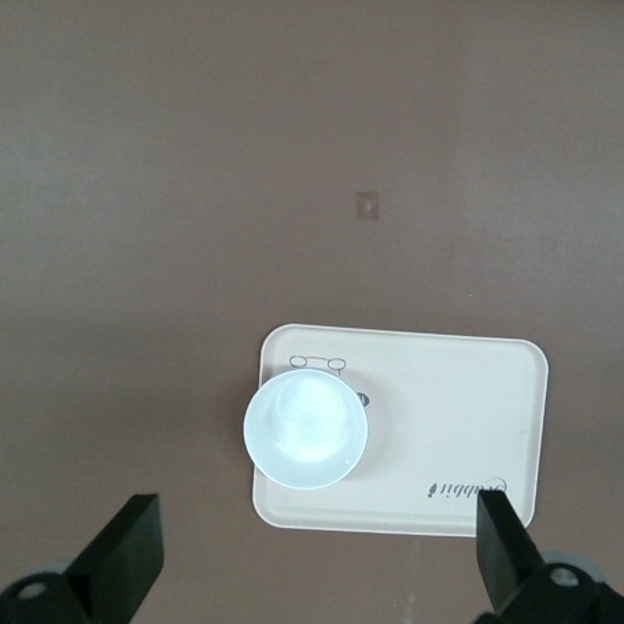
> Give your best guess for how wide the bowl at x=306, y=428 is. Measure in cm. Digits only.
12.0
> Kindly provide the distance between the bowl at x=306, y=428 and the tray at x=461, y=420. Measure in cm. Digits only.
16.7
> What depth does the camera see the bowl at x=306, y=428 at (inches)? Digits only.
21.8
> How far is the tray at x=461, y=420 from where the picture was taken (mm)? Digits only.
575
